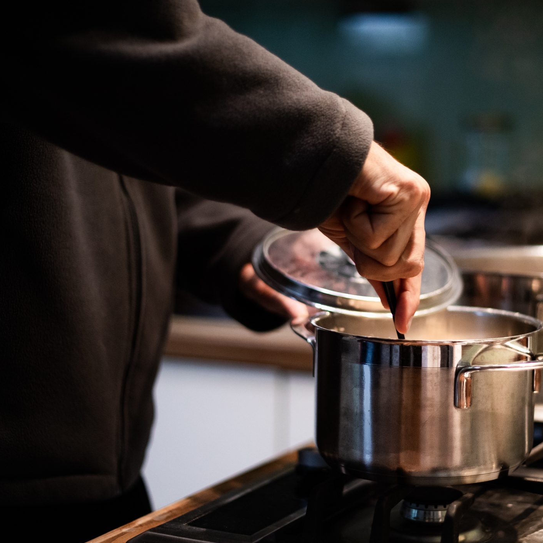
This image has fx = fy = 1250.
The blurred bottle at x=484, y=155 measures 10 centimetres across.
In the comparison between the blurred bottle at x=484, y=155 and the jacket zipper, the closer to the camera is the jacket zipper.
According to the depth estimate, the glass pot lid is 114 centimetres from the camera.
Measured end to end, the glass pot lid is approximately 19 centimetres.
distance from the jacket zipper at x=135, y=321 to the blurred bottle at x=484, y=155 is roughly 148 centimetres
